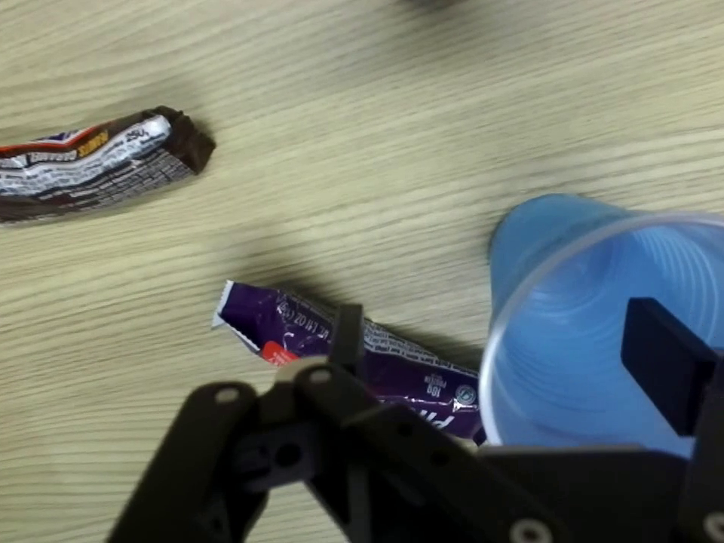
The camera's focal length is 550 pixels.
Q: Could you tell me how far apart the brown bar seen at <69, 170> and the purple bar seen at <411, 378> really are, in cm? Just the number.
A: 17.0
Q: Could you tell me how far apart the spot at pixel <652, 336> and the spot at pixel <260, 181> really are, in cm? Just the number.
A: 17.9
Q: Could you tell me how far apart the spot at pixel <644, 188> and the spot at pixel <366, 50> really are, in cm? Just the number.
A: 13.7
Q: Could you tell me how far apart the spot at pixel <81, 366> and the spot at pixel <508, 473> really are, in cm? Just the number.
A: 27.4
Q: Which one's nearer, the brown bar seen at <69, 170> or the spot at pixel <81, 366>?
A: brown bar seen at <69, 170>
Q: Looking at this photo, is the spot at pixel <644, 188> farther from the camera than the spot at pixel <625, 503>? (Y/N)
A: Y
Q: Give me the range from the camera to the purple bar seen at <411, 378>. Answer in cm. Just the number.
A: 24.7
